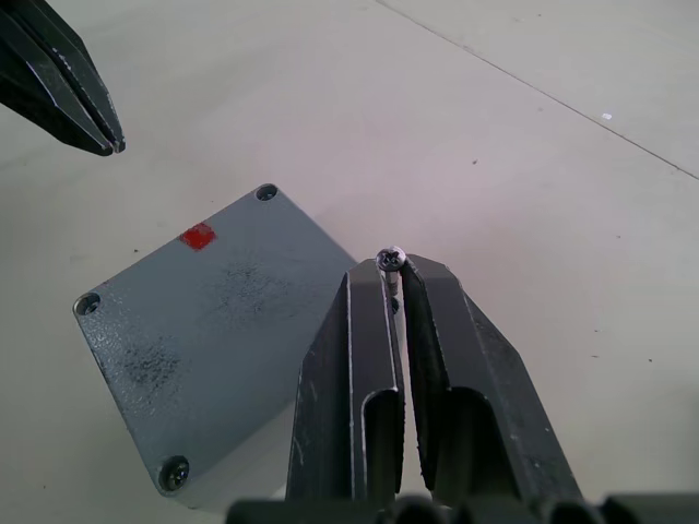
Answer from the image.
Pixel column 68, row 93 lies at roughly 0.137m from the camera.
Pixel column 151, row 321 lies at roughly 0.127m from the camera.
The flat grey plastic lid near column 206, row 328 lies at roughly 0.124m from the camera.
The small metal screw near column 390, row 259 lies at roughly 0.103m from the camera.
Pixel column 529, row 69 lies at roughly 0.284m from the camera.
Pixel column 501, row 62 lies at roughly 0.292m from the camera.
